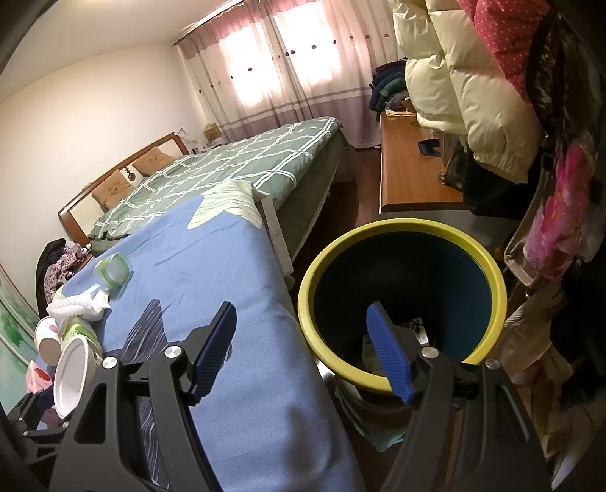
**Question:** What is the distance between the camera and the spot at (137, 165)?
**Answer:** 82.1in

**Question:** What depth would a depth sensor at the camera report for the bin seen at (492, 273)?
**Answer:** 7.4in

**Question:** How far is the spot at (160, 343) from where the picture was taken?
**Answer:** 7.3in

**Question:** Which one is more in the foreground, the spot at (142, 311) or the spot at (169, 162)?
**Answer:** the spot at (142, 311)

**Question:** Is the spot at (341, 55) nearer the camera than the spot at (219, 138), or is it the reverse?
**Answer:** the spot at (341, 55)

